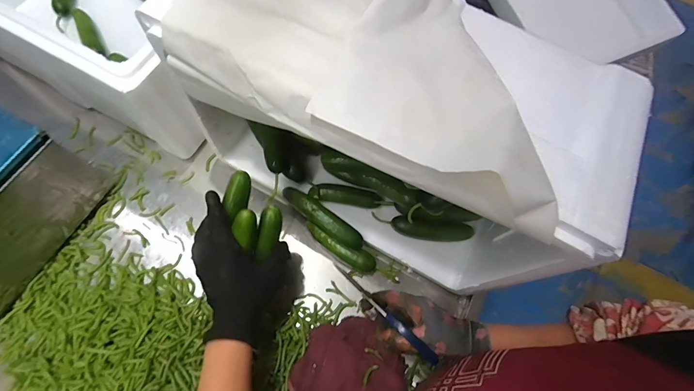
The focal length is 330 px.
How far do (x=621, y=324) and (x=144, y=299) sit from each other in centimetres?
59.9

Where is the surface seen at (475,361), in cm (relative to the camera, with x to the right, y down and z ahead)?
(12.2, 15.8, 31.8)

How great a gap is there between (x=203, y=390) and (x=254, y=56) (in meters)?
0.322

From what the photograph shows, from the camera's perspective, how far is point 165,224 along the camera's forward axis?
52.9 centimetres

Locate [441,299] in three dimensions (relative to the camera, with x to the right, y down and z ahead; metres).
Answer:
(0.154, 0.169, 0.546)

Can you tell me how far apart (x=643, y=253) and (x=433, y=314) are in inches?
57.76

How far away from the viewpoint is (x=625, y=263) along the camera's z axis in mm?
1212

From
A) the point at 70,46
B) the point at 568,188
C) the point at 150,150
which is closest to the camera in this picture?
the point at 568,188

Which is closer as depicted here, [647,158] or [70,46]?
[70,46]

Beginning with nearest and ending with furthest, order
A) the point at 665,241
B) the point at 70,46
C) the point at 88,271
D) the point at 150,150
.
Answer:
the point at 70,46 < the point at 88,271 < the point at 150,150 < the point at 665,241

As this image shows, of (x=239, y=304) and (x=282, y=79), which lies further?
(x=239, y=304)

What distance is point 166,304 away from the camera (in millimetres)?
477

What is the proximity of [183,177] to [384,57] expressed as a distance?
1.343 feet

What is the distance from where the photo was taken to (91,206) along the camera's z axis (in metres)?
0.522

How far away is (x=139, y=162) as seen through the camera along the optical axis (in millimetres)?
557

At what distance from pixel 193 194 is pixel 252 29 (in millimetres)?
335

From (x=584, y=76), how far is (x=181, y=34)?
38.1 centimetres

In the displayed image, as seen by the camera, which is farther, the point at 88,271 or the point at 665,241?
the point at 665,241

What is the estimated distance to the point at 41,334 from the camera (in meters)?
0.454

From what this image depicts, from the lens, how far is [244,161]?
543 mm

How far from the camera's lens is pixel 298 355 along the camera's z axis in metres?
0.453

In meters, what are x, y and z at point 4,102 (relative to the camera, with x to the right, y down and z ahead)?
(-0.670, -0.181, 0.654)

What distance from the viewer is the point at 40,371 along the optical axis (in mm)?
438
